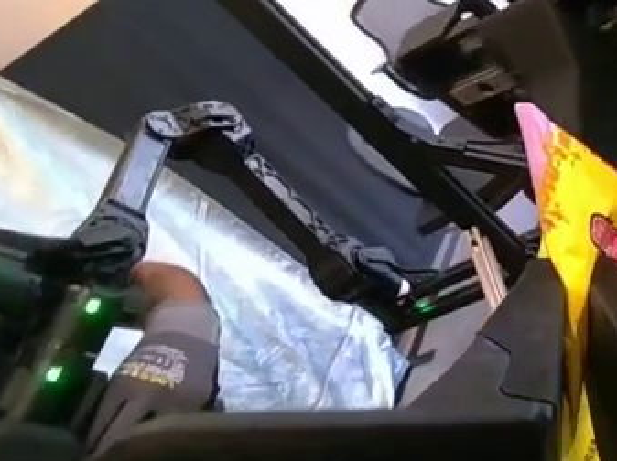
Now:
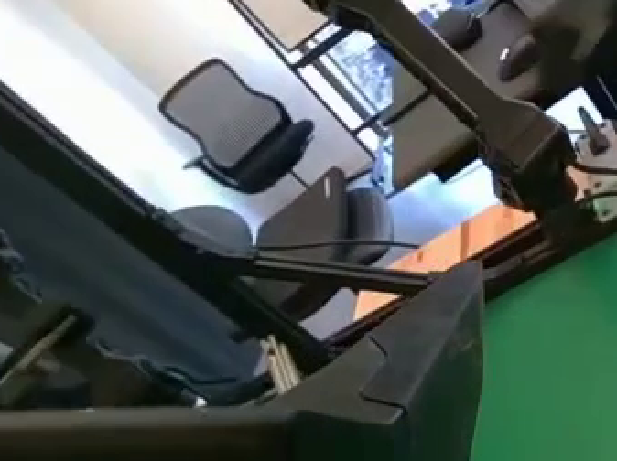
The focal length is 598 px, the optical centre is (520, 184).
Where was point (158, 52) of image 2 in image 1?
out of view
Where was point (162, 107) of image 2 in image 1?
[352, 14]
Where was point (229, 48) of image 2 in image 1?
out of view
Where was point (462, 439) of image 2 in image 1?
on the gripper
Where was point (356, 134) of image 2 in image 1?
hidden
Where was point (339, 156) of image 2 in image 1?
hidden
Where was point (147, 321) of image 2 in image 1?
[344, 210]
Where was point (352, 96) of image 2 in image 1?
hidden
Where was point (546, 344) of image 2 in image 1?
out of view
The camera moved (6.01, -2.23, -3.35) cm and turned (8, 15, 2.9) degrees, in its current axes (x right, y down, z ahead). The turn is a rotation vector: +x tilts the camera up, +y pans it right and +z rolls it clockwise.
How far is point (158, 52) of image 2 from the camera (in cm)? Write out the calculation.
In image 1: out of view, so can't triangulate
Depth: about 321.0 cm
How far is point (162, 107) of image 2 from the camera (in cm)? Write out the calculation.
In image 1: (352, 14)
Lens distortion: small
Corrected for the turn = (352, 14) rotated by (-8, -15, -2.9) degrees = (166, 101)
Disparity in y = 101 - 107 = -6 px, too small to triangulate
Depth: about 319.5 cm
